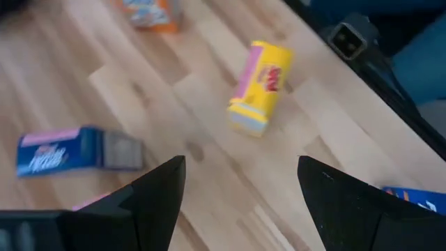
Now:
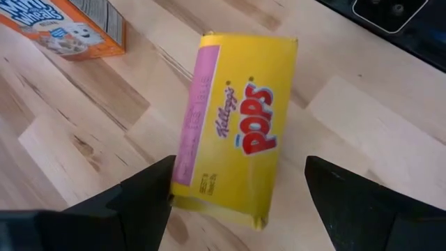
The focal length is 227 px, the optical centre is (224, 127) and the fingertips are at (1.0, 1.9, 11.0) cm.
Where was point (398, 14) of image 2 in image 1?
[351, 49]
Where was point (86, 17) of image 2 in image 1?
[168, 6]
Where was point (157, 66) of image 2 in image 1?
[199, 47]
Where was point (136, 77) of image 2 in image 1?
[184, 51]
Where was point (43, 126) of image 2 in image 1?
[109, 72]
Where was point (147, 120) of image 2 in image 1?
[187, 81]
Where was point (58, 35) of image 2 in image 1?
[142, 12]
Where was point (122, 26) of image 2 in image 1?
[179, 15]
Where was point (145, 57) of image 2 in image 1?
[191, 39]
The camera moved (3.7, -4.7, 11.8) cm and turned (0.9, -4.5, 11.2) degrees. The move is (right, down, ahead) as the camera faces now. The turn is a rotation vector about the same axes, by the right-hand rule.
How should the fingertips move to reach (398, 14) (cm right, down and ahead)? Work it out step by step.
Same point in image 1: (351, 49)
Lens distortion: small
Without the rotation = (351, 49) rotated by (-0.9, 4.5, -11.2) degrees = (356, 24)
Disparity in x = 356 - 398 = -42 px
Pixels from centre = 356 - 224 = 132 px
Depth = (focal length * move right - pixels from centre * move ahead) / disparity = (227 * 3.7 - 132 * 11.8) / (-42) = (839.9 - 1557.6) / (-42) = -717.7 / (-42) = 17.1 cm
Right of the camera ≈ 13.3 cm
Down from the camera ≈ -8.7 cm
From the fingertips = (right, down, depth) - fingertips = (13.3, -8.7, 17.1) - (1.0, 1.9, 11.0) = (12.3, -10.6, 6.1) cm
Between the fingers? no
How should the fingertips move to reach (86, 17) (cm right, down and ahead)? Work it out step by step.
Same point in image 1: (168, 6)
Lens distortion: small
Without the rotation = (168, 6) rotated by (-0.9, 4.5, -11.2) degrees = (166, 24)
Disparity in x = 166 - 86 = 80 px
Pixels from centre = 166 - 224 = -58 px
Depth = (focal length * move right - pixels from centre * move ahead) / disparity = (227 * 3.7 - (-58) * 11.8) / 80 = (839.9 - (-684.4)) / 80 = 1524.3 / 80 = 19.1 cm
Right of the camera ≈ -11.9 cm
Down from the camera ≈ -9.4 cm
From the fingertips = (right, down, depth) - fingertips = (-11.9, -9.4, 19.1) - (1.0, 1.9, 11.0) = (-12.9, -11.3, 8.1) cm
Between the fingers? no
